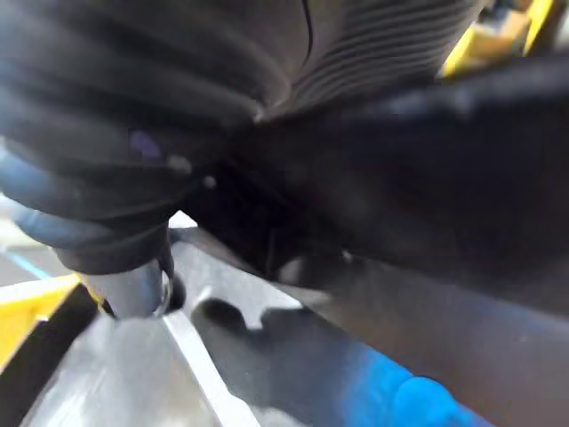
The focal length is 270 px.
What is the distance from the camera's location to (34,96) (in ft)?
0.146

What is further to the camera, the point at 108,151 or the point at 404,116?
the point at 404,116

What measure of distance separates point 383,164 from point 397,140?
0.014 meters

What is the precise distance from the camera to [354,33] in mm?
85

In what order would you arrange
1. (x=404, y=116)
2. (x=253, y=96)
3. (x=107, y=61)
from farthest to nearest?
1. (x=404, y=116)
2. (x=253, y=96)
3. (x=107, y=61)

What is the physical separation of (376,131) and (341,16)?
3.8 centimetres

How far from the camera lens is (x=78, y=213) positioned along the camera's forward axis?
6.5cm

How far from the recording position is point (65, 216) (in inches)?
2.52

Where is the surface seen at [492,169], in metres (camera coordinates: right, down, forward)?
(0.069, -0.018, 0.085)

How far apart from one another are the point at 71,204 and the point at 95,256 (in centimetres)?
2.6

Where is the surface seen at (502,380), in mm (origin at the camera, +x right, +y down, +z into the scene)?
(108, 75, 127)

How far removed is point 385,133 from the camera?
0.312 feet

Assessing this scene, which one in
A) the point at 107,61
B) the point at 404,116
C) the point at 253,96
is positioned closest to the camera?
the point at 107,61

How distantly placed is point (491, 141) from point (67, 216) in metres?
0.116

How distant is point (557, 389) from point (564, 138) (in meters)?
0.126

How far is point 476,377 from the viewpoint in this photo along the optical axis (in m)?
0.135

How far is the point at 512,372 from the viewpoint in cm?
12.5

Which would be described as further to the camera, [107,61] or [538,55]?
[538,55]

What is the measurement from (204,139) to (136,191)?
0.84 inches

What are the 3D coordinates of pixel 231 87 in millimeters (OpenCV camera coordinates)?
(-10, -30, 59)

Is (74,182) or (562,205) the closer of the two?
(74,182)

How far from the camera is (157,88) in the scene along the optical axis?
0.050 m

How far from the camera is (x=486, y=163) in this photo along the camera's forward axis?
8.4cm
